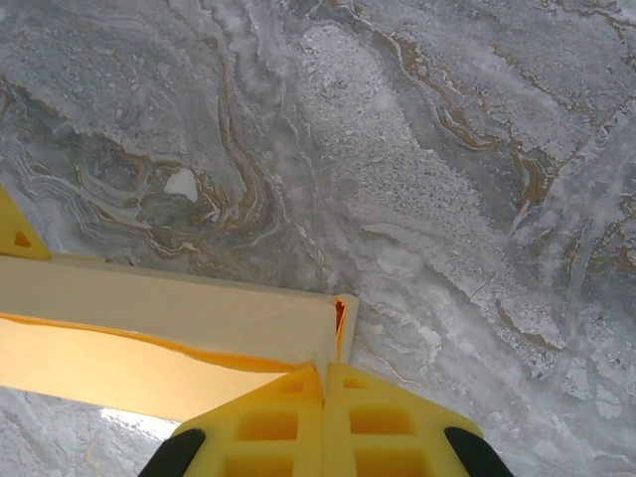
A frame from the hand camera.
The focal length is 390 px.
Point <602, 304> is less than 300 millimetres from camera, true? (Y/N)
Y
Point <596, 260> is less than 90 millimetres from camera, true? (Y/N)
N
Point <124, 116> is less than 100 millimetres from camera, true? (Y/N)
N
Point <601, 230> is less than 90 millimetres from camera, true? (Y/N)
N
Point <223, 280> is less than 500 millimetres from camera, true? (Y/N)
Y
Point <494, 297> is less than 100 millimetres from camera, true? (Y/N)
N
